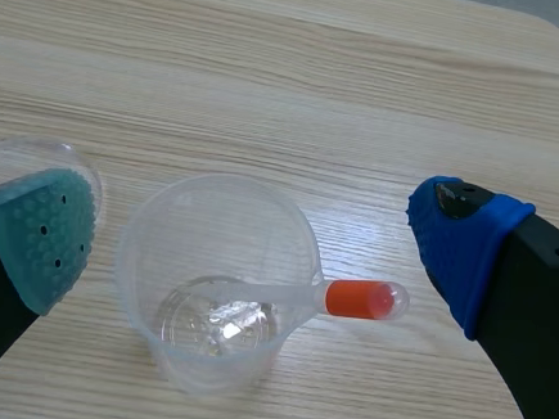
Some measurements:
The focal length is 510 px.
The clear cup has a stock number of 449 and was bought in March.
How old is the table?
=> The photo doesn't show how old the table is.
I'm wondering how far point column 197, row 118 is from the dropper near column 359, row 297. Tell me briefly.
=> Somewhere around 0.211 meters.
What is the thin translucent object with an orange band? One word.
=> Dropper
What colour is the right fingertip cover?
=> Blue
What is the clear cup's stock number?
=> 449
Is the camera closer to point column 144, row 151 than to the dropper near column 359, row 297?
=> no
Now find how far point column 440, row 81 is from point column 133, row 35. Tell me briefly.
=> About 0.236 meters apart.
